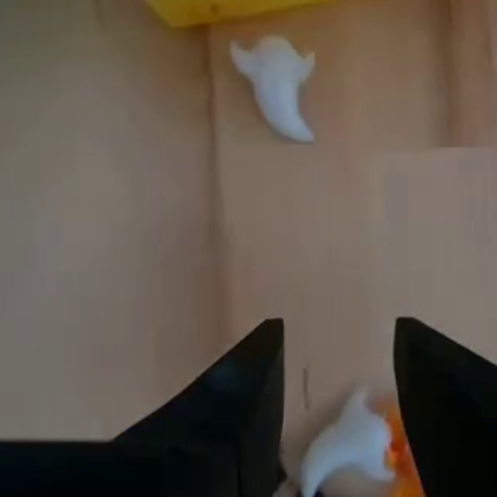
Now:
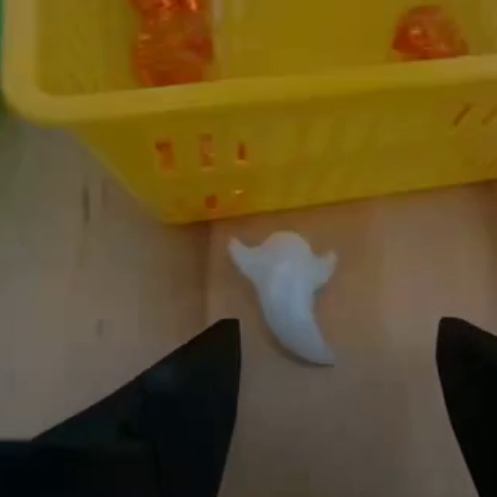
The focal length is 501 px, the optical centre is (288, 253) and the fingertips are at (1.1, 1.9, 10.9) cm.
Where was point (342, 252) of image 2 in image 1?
[320, 51]
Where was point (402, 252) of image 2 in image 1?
[367, 49]
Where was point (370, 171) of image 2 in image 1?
out of view
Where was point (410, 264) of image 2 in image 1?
[372, 61]
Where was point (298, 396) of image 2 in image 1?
[287, 166]
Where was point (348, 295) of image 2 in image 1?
[325, 89]
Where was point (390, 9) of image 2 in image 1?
out of view
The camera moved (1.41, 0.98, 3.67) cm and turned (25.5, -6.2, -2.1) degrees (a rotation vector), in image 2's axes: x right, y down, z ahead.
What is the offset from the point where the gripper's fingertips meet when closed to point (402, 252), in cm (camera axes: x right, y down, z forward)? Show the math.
In image 1: (367, 49)
Lens distortion: small, but the parallax is too slight for a reliable depth
Depth by eye ≈ 12.9 cm
Right of the camera = (x − centre x) × depth / focal length = (402 − 288) × 12.9 / 501 = 2.9 cm
Down from the camera = (y − centre y) × depth / focal length = (252 − 253) × 12.9 / 501 = 0.0 cm
Offset = (right, down, depth) − fingertips = (2.9, 0.0, 12.9) − (1.1, 1.9, 10.9) = (1.8, -1.9, 2.0) cm
Is that point where the fingertips would close? no
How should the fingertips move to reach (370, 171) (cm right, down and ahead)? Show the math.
In image 1: out of view, so can't triangulate
Depth by eye ≈ 11.4 cm
Right of the camera = (x − centre x) × depth / focal length = (370 − 288) × 11.4 / 501 = 1.9 cm
Down from the camera = (y − centre y) × depth / focal length = (171 − 253) × 11.4 / 501 = -1.9 cm
Offset = (right, down, depth) − fingertips = (1.9, -1.9, 11.4) − (1.1, 1.9, 10.9) = (0.8, -3.8, 0.5) cm
Is that point where the fingertips would close? no
